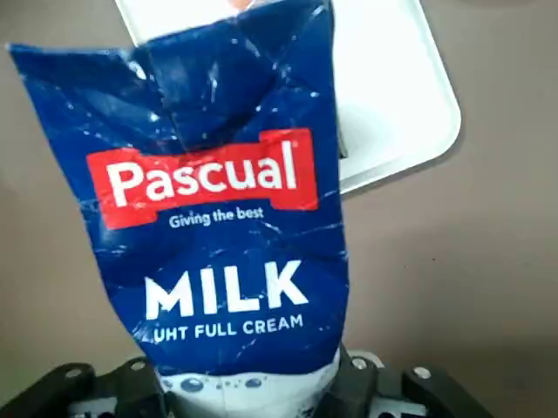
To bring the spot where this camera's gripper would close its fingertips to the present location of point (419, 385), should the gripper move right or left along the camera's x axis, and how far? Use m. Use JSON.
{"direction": "right", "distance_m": 0.048}

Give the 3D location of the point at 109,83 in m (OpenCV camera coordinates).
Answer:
(-0.035, -0.026, 0.068)

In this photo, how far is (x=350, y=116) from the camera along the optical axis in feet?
1.060

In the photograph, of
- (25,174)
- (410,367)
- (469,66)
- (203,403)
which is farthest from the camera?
(25,174)

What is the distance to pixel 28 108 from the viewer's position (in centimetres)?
41.0

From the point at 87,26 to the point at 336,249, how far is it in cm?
42.5

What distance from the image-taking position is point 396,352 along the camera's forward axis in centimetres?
36.5

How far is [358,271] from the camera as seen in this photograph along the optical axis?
0.357 meters

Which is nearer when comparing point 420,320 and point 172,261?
point 172,261

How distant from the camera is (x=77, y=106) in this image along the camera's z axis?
0.230ft

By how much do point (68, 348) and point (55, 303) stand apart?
68 millimetres

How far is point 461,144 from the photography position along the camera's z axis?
0.314 metres

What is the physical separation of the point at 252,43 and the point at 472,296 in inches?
14.02

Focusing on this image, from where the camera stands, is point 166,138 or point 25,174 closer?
point 166,138

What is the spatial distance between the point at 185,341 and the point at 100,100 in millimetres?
65

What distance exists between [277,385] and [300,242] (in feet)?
0.146

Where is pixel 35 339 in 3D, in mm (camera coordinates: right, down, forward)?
(-349, 184, 477)

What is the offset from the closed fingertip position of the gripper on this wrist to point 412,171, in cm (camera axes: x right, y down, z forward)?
(13.7, -9.2, 17.2)

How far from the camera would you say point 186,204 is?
0.081 metres

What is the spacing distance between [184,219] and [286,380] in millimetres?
54

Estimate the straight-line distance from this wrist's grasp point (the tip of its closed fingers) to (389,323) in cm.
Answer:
25.0

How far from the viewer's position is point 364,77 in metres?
0.313

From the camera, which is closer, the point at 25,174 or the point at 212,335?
the point at 212,335

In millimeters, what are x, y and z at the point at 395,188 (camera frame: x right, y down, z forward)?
(114, -22, 334)

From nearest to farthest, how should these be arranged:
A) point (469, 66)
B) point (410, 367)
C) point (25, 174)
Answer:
point (469, 66), point (410, 367), point (25, 174)

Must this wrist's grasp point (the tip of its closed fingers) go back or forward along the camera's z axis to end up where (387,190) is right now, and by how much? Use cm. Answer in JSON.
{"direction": "forward", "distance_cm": 18.0}

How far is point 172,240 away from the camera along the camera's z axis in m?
0.084
